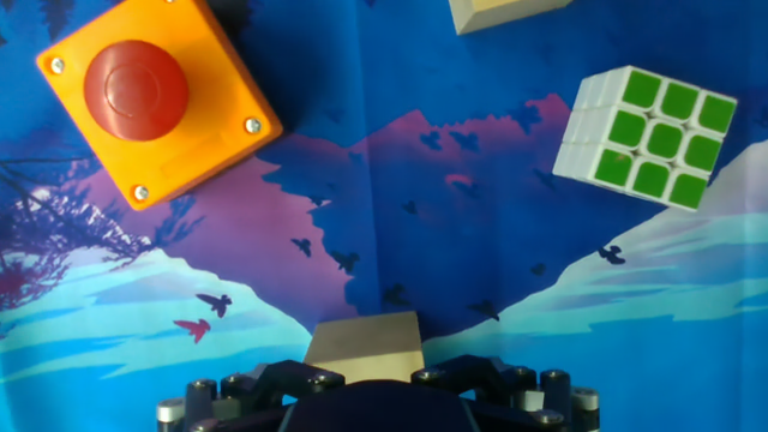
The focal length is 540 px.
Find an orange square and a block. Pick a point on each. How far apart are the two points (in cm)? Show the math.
Orange square: at (159, 167), depth: about 24.0 cm
Block: at (366, 347), depth: about 26.6 cm
Difference in the image plane: about 12.5 cm
Depth difference = 26.6 - 24.0 = 2.6 cm
Distance = sqrt(difference in the image plane^2 + depth difference^2) = sqrt(12.5^2 + 2.6^2) = 12.8 cm
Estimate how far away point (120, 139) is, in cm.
23.7
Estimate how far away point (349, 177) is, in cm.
30.5
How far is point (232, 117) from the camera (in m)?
0.24
